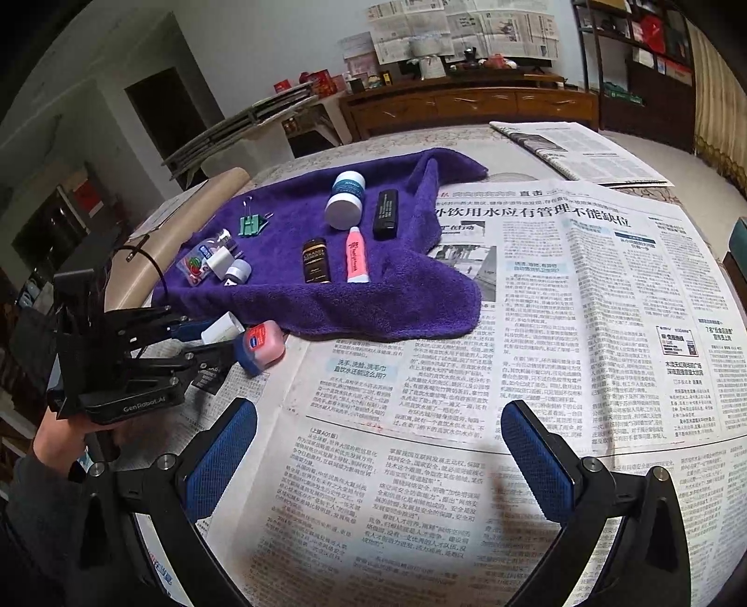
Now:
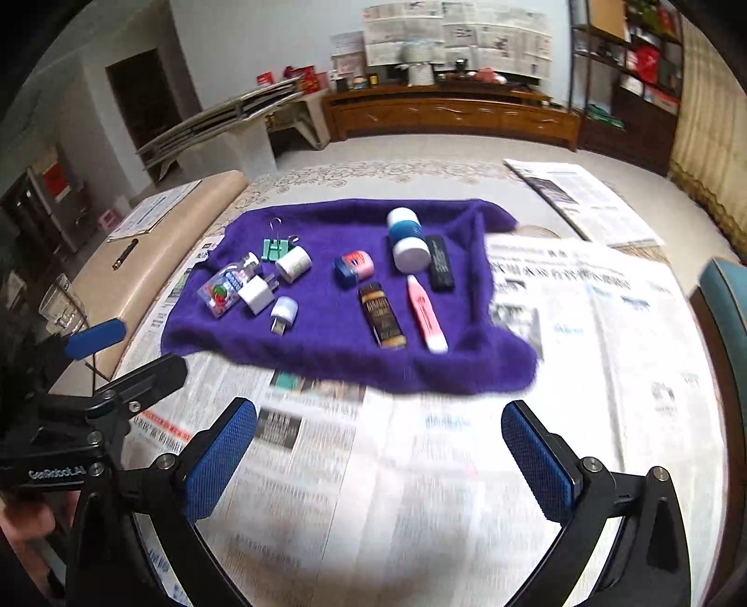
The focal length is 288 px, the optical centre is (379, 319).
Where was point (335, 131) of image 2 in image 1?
[356, 131]
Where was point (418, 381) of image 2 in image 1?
[328, 321]
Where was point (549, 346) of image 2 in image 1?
[506, 285]
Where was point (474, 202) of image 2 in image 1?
[428, 151]
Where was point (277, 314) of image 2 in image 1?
[229, 273]
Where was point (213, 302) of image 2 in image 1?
[190, 274]
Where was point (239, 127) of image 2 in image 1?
[256, 133]
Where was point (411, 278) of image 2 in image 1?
[353, 228]
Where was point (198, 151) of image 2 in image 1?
[221, 160]
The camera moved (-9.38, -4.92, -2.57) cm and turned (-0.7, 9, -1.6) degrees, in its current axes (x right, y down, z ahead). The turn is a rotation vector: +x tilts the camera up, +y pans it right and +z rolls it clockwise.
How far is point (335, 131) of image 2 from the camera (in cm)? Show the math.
Same point in image 1: (356, 131)
Lens distortion: too large to triangulate
Depth ≈ 179.9 cm
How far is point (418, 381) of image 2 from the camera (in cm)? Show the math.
Same point in image 1: (328, 321)
Lens distortion: small
Corrected for the turn = (328, 321) rotated by (0.7, -9, 1.6) degrees = (280, 315)
Shift in x = 280 − 418 = -138 px
Pixels from centre = 280 − 379 = -99 px
Depth = (focal length × move right − pixels from centre × move ahead) ÷ shift = (288 × (-9.38) − (-99) × (-2.57)) ÷ (-138) = (-2701.44 − 254.43) ÷ (-138) = -2955.87 ÷ (-138) = 21.4 cm
